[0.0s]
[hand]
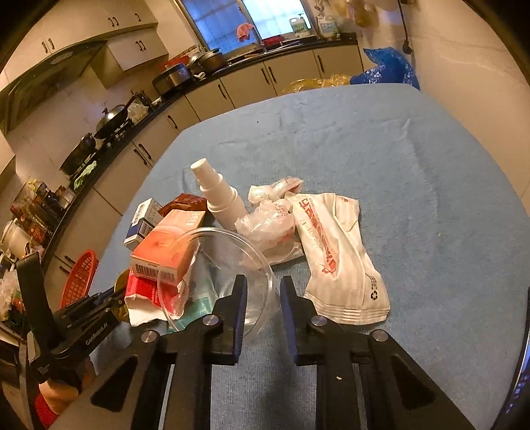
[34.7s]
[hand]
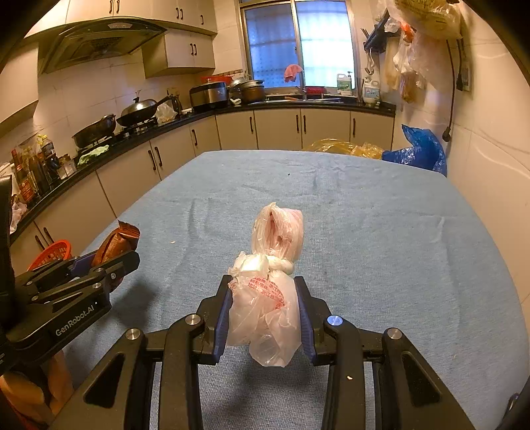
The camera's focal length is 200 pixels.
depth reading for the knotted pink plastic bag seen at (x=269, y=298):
3.8 inches
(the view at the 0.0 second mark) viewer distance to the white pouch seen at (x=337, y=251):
4.9 inches
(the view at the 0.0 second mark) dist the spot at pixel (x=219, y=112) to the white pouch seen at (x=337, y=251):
68.6 inches
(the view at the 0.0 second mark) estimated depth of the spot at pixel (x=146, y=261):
5.7 inches
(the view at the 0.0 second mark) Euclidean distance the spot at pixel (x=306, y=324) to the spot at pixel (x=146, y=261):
5.2 inches
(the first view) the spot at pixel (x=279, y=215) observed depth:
6.2 inches
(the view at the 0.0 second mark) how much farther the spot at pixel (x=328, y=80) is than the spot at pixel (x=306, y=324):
23.2 inches
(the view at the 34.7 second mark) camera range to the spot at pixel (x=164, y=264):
8.8 inches
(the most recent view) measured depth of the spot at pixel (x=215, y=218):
11.4 inches
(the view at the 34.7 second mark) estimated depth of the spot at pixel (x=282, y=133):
57.3 inches
